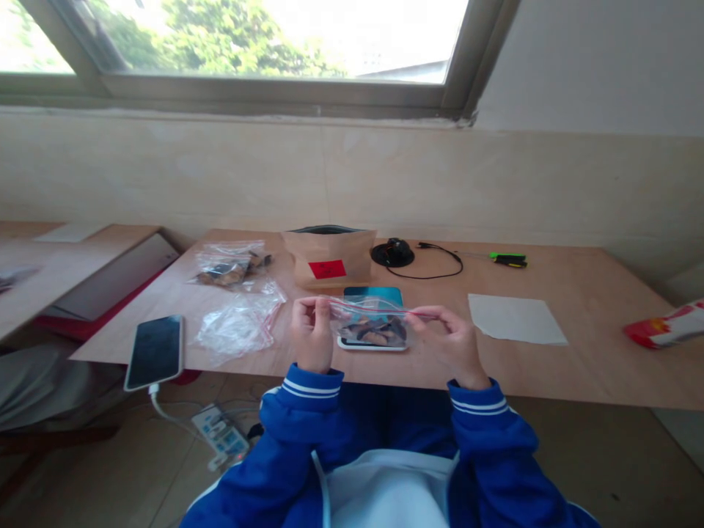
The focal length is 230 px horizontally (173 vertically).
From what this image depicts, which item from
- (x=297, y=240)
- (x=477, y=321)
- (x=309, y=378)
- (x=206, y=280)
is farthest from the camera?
(x=206, y=280)

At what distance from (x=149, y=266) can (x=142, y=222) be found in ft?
0.641

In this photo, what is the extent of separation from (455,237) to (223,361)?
2.249 feet

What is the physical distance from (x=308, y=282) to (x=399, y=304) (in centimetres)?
21.1

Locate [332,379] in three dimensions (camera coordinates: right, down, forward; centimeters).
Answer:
(-2.2, 18.1, 27.5)

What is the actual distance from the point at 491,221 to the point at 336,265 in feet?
1.517

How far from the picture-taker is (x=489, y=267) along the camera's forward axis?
2.026 feet

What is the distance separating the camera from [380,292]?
52.0 centimetres

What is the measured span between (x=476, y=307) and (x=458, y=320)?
282 millimetres

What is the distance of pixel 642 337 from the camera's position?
42.2 cm

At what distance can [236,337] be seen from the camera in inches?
18.35

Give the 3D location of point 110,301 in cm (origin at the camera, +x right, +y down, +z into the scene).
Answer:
(-67.6, 14.0, 68.1)

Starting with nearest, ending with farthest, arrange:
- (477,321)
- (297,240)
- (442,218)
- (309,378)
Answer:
1. (309,378)
2. (297,240)
3. (477,321)
4. (442,218)

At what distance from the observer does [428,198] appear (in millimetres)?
596

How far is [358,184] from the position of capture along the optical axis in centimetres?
59.3

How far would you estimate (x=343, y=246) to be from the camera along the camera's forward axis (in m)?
0.426

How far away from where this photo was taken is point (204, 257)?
613 mm

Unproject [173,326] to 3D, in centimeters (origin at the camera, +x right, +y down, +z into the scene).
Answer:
(-34.7, 16.3, 46.8)

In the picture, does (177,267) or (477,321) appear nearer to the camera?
(477,321)

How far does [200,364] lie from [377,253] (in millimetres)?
496

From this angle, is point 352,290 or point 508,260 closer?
point 352,290

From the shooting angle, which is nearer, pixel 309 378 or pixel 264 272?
pixel 309 378

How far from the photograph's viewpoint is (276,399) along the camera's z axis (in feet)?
0.855
